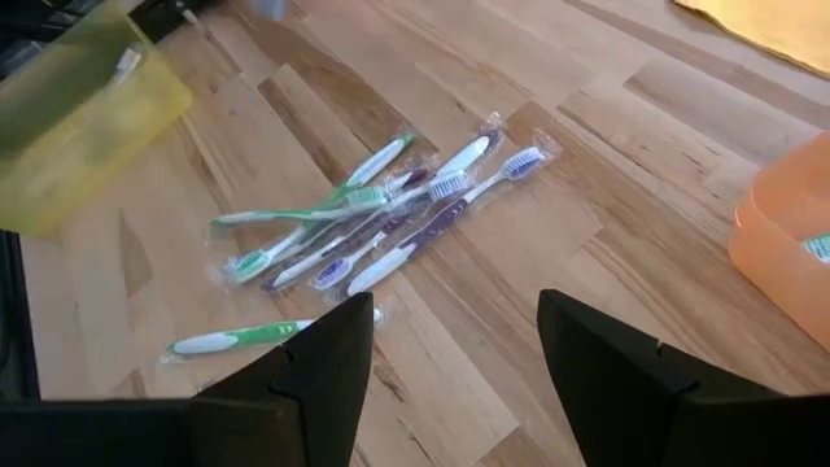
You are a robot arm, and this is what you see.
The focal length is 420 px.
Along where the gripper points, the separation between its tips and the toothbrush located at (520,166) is 21.3 cm.
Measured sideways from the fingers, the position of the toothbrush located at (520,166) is 6.2 cm right.
